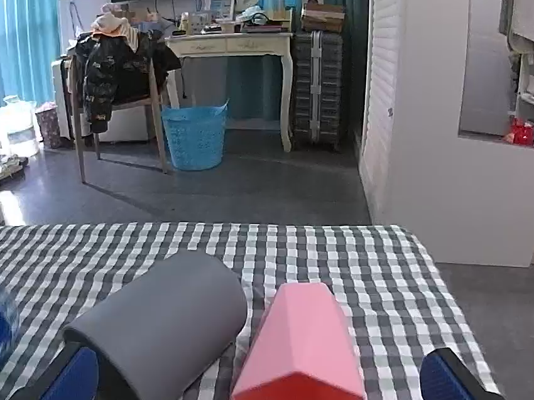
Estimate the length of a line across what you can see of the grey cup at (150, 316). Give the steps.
True size: about 6.7 cm
Edge pixels: (124, 285), (200, 375)
Size in pixels = sqrt((200 - 124)^2 + (375 - 285)^2) = 118 px
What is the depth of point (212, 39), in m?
2.038
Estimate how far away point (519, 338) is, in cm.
91.5
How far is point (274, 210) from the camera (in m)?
1.650
